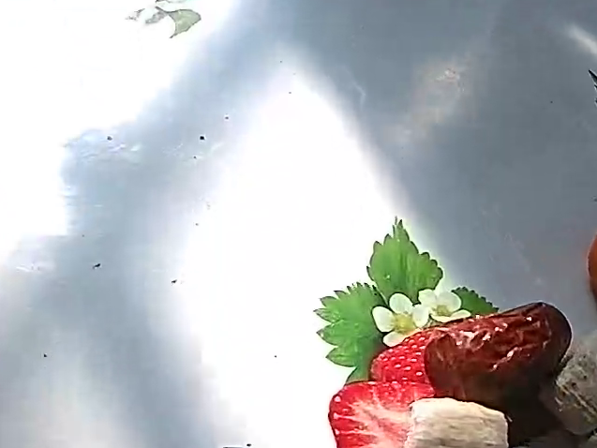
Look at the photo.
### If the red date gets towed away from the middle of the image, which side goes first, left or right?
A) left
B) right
B

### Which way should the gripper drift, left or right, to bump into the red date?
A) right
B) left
A

